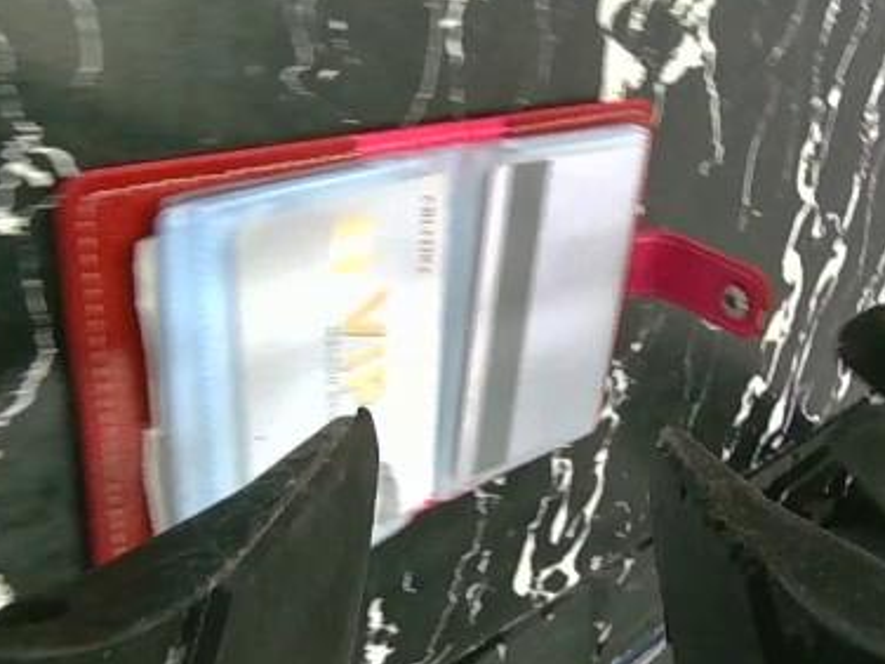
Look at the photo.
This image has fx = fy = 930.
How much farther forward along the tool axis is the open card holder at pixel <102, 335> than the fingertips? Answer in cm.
Approx. 1.5 cm.
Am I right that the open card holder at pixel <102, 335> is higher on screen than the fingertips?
Yes.
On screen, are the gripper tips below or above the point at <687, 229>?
The gripper tips appear below the point at <687, 229> in the photo.
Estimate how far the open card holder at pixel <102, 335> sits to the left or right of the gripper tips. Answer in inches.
Something like 2.7 in to the left.
